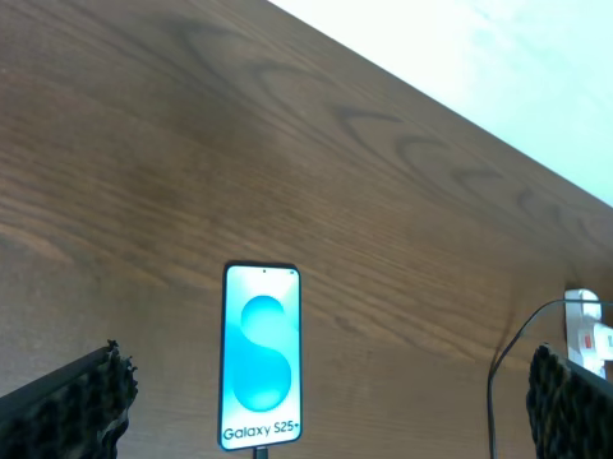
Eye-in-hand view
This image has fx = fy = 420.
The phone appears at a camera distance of 367 mm.
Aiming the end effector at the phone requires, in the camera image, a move down.
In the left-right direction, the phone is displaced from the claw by 66 mm left.
